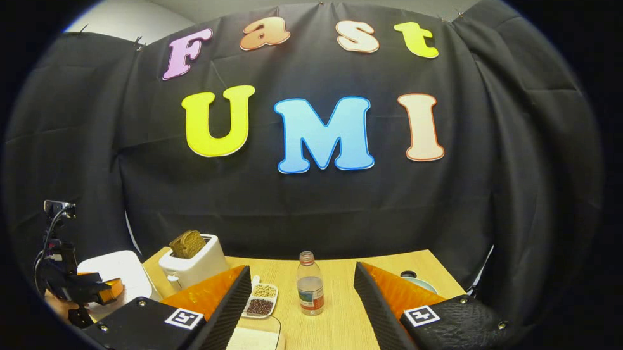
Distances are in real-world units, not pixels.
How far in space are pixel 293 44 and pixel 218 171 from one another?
2.432 ft

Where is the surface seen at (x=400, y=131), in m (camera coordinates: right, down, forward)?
(0.362, -0.204, 0.765)

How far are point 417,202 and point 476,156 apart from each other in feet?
1.317

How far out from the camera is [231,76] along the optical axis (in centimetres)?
77.4

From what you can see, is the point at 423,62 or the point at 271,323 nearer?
the point at 271,323

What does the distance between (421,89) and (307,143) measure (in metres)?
0.589

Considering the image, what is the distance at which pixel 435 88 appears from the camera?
2.419 feet

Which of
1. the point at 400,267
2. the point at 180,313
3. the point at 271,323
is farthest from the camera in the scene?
the point at 400,267

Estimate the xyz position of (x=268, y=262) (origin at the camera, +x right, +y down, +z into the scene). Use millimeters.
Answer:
(-166, 386, 720)

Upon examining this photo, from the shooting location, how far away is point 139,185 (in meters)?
0.762

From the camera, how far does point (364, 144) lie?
0.774 metres

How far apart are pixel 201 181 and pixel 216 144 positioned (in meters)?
0.196

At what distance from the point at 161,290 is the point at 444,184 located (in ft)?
4.009

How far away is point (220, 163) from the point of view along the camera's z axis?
799 mm

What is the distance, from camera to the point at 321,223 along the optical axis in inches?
31.81

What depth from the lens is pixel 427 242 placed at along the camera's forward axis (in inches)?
31.09

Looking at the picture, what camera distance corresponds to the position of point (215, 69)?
30.26 inches

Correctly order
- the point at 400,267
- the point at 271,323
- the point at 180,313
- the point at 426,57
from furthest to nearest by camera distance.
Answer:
1. the point at 426,57
2. the point at 400,267
3. the point at 271,323
4. the point at 180,313

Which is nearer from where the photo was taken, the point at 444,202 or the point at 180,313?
the point at 180,313

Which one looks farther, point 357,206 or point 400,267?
point 357,206

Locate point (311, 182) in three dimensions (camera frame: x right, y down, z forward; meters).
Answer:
(0.000, 0.033, 0.797)

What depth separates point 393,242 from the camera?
2.623ft

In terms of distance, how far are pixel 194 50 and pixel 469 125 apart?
1412 mm
